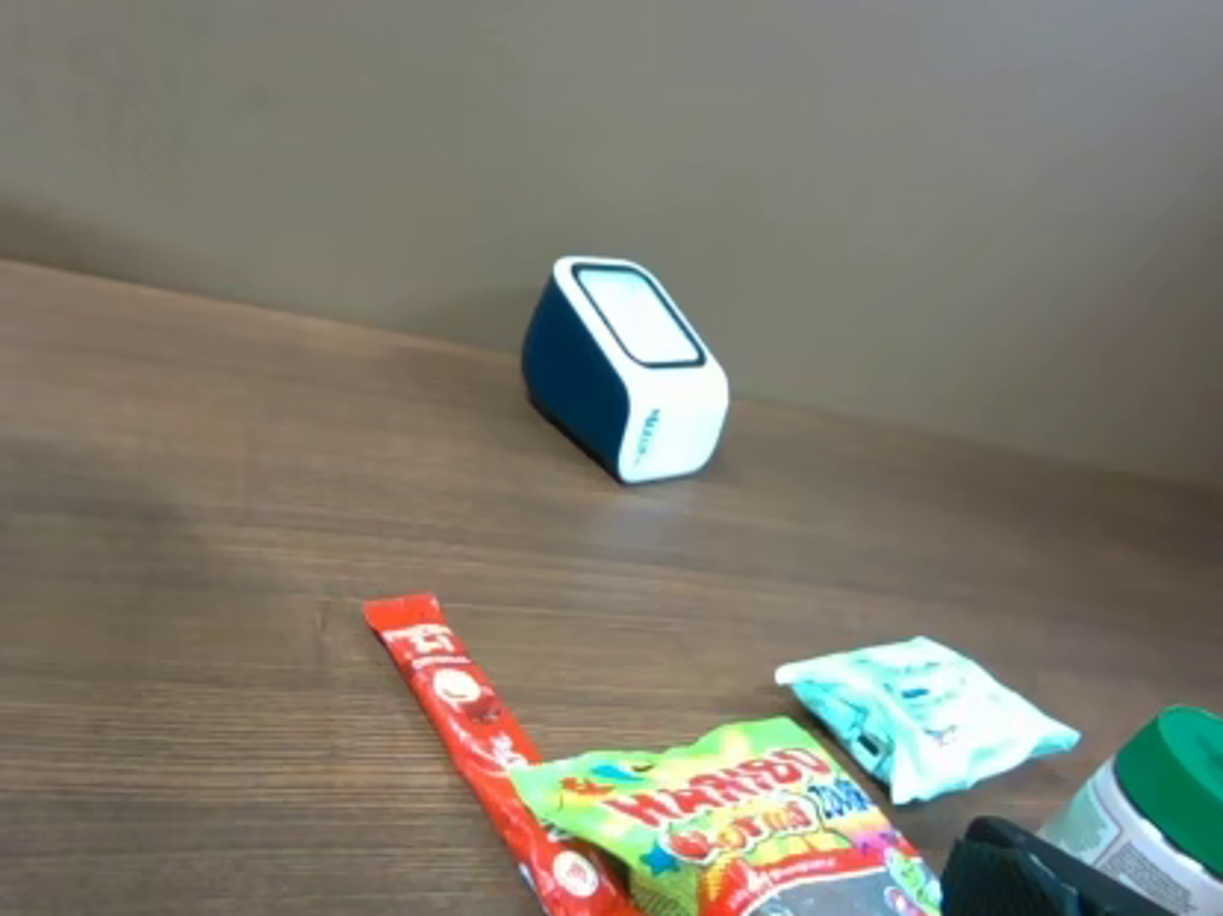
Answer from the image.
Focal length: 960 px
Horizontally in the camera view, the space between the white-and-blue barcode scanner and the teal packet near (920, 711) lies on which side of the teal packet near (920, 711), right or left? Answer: Left.
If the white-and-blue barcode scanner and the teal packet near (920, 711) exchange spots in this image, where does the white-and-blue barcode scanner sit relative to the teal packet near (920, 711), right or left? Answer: Right.
